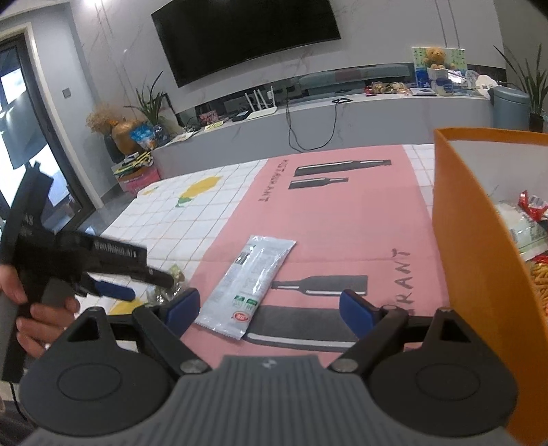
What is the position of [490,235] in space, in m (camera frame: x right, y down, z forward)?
(0.119, 0.002, 0.101)

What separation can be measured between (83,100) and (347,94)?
2.435 meters

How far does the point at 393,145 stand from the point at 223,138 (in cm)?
135.6

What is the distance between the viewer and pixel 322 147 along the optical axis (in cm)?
144.8

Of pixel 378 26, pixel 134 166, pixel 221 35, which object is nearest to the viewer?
pixel 378 26

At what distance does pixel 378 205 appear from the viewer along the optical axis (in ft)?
1.026

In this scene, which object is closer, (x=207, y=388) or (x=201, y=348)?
(x=207, y=388)

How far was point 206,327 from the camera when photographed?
0.790ft

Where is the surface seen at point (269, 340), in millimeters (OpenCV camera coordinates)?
(0, 95, 212)

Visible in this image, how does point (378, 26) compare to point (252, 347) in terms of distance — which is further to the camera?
point (378, 26)

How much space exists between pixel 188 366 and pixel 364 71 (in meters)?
1.726

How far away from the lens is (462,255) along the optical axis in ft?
0.487

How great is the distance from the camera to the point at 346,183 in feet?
1.234

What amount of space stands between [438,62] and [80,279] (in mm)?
1778

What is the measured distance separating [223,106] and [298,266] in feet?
5.855

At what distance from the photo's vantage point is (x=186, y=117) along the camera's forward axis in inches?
74.03

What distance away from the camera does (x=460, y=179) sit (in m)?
0.146

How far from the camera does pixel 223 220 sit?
0.400 m

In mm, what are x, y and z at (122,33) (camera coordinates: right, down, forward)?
(-1229, -1651, 1398)

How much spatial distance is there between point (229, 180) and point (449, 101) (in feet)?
4.281

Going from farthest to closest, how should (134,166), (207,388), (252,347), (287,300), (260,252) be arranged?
1. (134,166)
2. (260,252)
3. (287,300)
4. (252,347)
5. (207,388)

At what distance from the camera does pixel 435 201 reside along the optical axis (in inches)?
9.01

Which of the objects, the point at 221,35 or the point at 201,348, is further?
the point at 221,35
